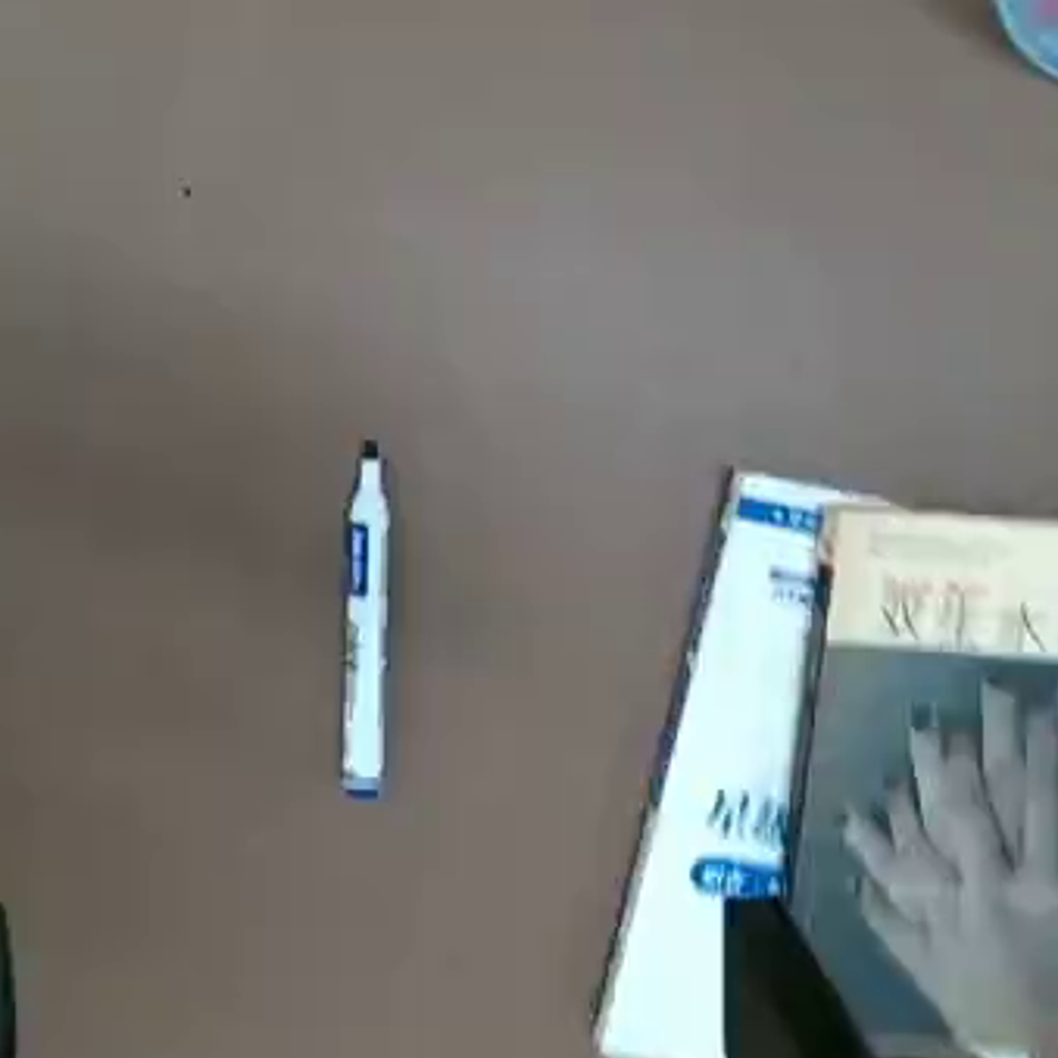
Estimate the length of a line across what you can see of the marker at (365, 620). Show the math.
True size ≈ 13.7 cm
Endpoints: (361, 797), (370, 441)
Apparent size = sqrt((370 - 361)^2 + (797 - 441)^2) = 356 px
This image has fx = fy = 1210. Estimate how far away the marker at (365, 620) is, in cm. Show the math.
Depth = focal length * true size / apparent size = 1210 * 13.7 / 356 = 46.6 cm
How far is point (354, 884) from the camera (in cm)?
48.0
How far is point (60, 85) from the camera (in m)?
0.445
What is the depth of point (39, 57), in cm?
44.4
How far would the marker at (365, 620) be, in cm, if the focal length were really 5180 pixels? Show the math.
Depth = focal length * true size / apparent size = 5180 * 13.7 / 356 = 199.3 cm
